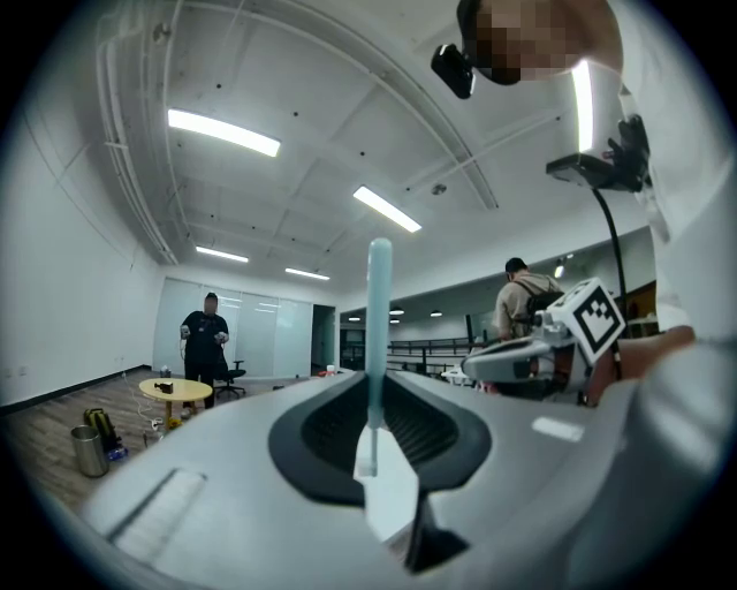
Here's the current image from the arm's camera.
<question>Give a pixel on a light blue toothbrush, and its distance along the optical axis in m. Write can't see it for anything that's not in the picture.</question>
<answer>(378, 322), 0.09 metres</answer>
